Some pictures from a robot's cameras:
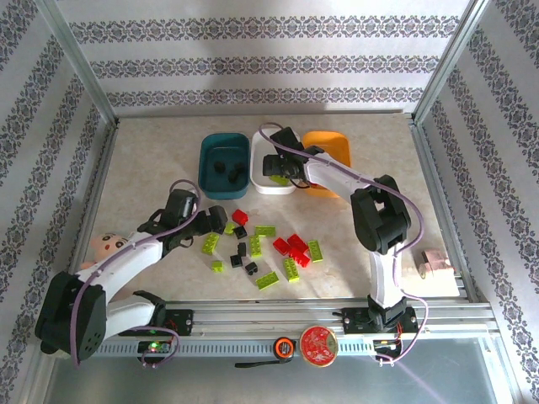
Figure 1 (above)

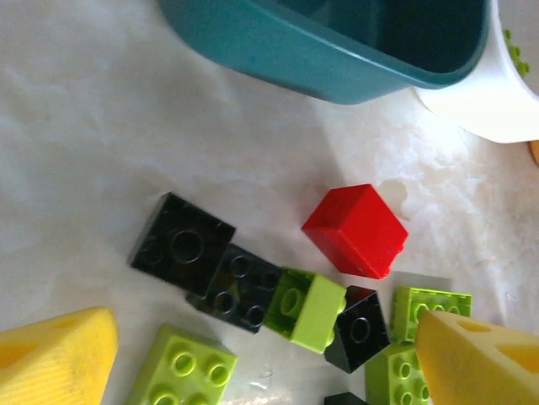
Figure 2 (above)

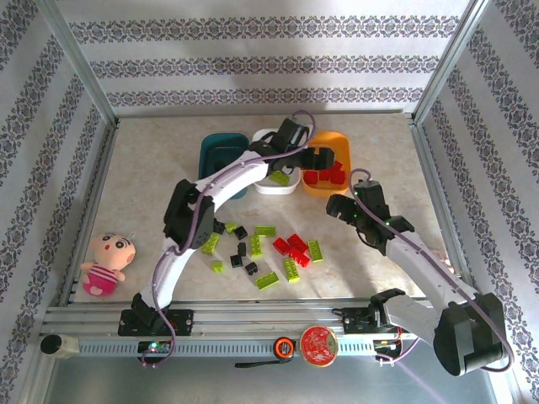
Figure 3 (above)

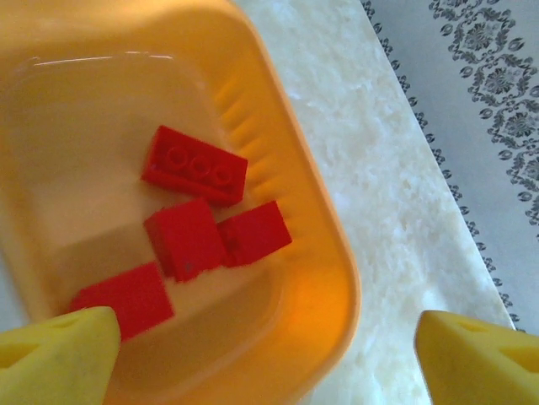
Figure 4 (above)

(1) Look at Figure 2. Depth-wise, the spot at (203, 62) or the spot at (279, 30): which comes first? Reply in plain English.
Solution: Looks like the spot at (279, 30).
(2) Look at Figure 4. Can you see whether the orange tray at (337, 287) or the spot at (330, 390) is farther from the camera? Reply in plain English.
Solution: The spot at (330, 390) is further away.
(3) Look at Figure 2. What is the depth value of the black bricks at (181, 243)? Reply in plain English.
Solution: 131 mm from the camera.
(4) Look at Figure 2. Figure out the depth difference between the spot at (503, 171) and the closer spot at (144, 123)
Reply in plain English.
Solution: By about 132 mm.
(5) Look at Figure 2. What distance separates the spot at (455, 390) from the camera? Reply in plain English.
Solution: It's 76 mm away.
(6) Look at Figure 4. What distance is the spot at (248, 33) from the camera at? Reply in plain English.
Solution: I'd estimate 210 mm.
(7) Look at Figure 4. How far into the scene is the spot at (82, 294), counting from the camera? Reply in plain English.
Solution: The spot at (82, 294) sits about 159 mm away.
